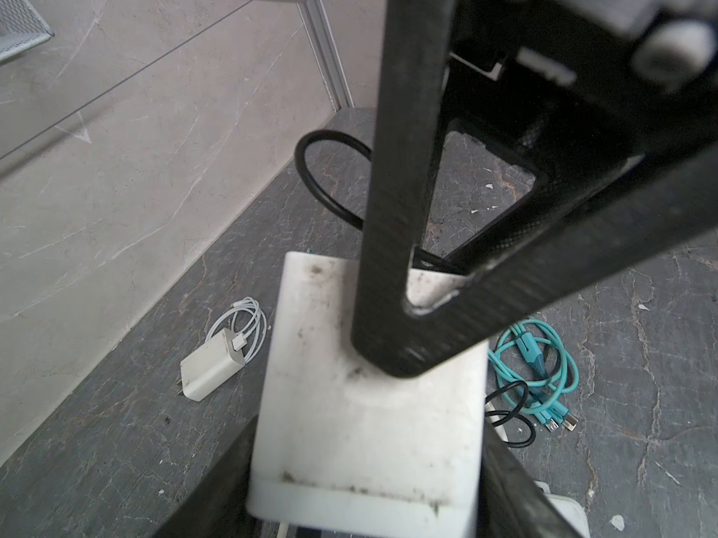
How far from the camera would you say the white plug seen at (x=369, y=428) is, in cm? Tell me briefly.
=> 7.3 cm, roughly.
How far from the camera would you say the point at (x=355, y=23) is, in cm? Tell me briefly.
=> 58.8 cm, roughly.
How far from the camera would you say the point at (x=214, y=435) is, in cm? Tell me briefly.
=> 32.5 cm, roughly.
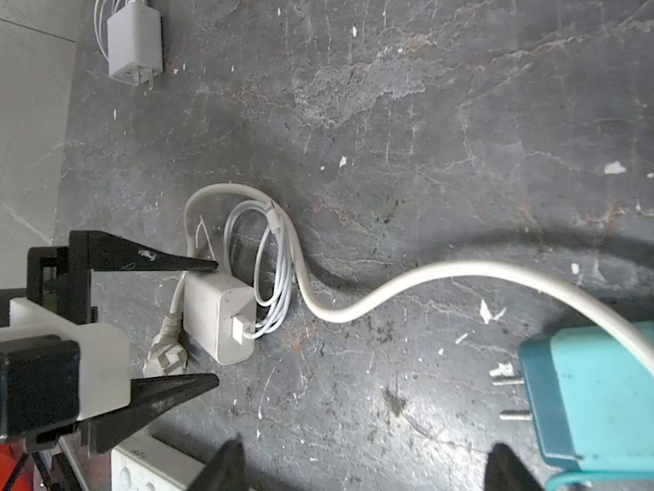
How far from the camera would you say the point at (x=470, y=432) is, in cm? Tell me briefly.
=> 19.5 cm, roughly.
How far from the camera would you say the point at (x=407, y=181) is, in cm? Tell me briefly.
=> 21.4 cm, roughly.
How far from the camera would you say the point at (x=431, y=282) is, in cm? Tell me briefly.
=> 20.7 cm, roughly.
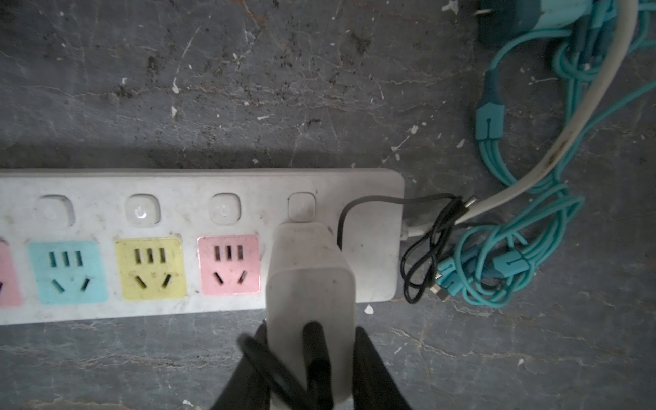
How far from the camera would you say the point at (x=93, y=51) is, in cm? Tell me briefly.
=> 13.1 cm, roughly.
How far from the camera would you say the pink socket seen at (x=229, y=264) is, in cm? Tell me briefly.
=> 13.1 cm, roughly.
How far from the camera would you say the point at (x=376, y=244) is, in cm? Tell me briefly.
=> 13.8 cm, roughly.
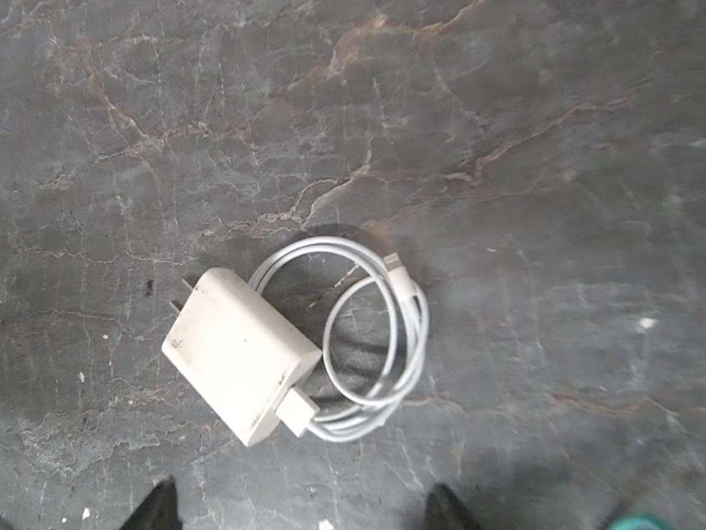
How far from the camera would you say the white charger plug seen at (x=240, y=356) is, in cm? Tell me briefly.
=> 16.7 cm, roughly.
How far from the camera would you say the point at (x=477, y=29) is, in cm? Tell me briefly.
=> 18.8 cm, roughly.
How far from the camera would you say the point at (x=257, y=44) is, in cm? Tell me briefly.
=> 21.0 cm, roughly.
